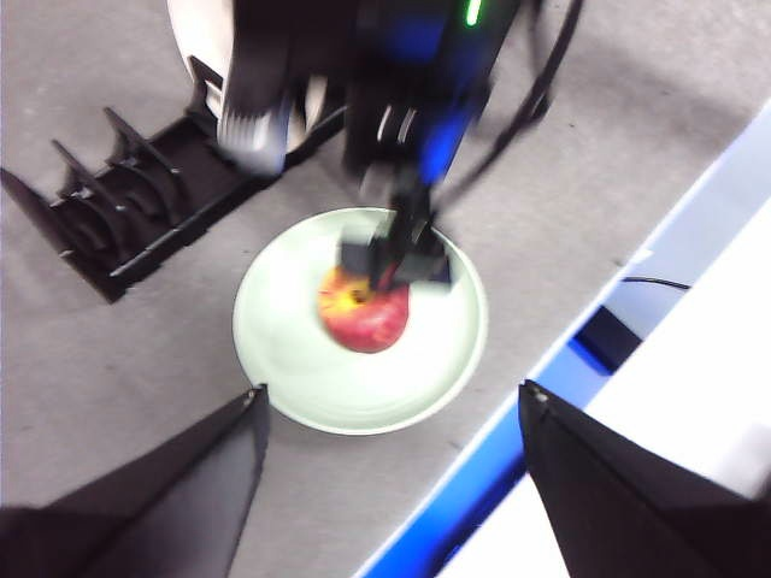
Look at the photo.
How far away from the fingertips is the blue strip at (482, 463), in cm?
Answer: 30.7
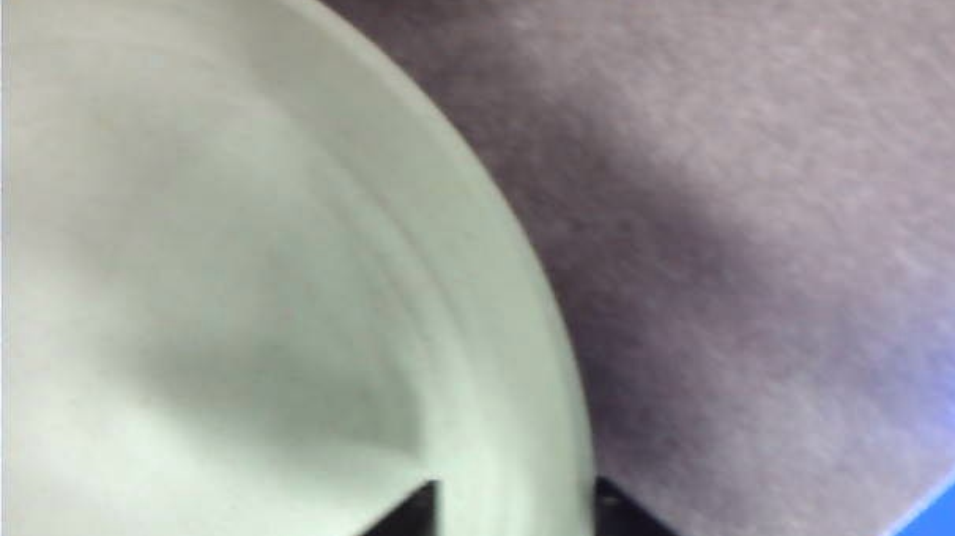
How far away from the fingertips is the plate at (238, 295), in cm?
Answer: 7.1
